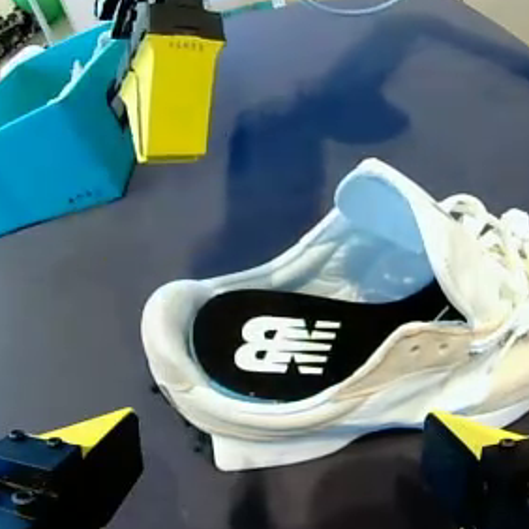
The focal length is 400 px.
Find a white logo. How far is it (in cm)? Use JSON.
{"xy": [280, 342], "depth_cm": 18.8}
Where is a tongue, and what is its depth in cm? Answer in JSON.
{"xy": [376, 196], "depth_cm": 16.2}
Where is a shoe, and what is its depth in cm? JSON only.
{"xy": [413, 304], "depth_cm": 20.1}
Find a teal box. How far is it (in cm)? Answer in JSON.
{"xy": [38, 152], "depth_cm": 36.0}
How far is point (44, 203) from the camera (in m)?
0.414
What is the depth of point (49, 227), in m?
0.427
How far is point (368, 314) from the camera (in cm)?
20.4
